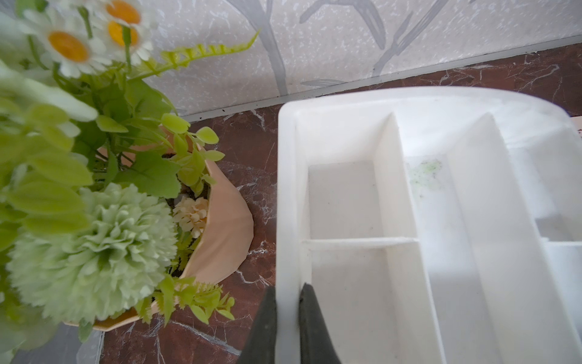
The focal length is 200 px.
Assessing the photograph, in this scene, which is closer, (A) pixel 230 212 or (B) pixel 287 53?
(A) pixel 230 212

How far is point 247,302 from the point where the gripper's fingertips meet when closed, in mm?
281

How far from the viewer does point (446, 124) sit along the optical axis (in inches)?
5.27

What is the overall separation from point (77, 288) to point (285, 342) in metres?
0.092

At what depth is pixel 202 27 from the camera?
1.106 feet

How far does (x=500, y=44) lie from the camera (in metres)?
0.401

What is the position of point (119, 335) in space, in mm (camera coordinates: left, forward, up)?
(296, 353, -252)

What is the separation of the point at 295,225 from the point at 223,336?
12.94 inches

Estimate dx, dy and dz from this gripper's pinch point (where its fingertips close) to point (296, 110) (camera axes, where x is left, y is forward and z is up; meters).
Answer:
(-0.003, 0.024, 0.089)

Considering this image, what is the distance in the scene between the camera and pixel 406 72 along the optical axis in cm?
42.8

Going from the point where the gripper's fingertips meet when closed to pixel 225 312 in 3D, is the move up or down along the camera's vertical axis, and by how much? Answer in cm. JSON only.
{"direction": "down", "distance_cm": 4.3}

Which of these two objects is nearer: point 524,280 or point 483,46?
point 524,280

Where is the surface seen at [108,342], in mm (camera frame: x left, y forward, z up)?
(316, 353, -263)

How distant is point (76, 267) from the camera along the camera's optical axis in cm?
8.9

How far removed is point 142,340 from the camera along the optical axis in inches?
13.53

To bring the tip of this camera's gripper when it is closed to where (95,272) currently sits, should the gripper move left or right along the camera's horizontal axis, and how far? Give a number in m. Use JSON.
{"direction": "left", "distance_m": 0.087}

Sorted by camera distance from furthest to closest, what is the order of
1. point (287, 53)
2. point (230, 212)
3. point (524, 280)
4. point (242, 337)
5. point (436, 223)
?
point (287, 53) → point (242, 337) → point (230, 212) → point (436, 223) → point (524, 280)

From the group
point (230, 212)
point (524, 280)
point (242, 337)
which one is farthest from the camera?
point (242, 337)

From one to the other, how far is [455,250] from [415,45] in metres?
0.402

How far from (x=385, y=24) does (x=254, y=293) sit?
0.483 metres

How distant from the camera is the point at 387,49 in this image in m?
0.396

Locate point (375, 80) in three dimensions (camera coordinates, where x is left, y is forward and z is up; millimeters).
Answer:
(-184, 440, 203)

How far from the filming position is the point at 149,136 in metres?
0.147

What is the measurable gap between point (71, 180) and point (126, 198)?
1.37 inches

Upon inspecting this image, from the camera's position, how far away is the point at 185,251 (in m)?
0.194

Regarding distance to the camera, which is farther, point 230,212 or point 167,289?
point 230,212

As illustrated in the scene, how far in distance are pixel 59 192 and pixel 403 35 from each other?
0.490 meters
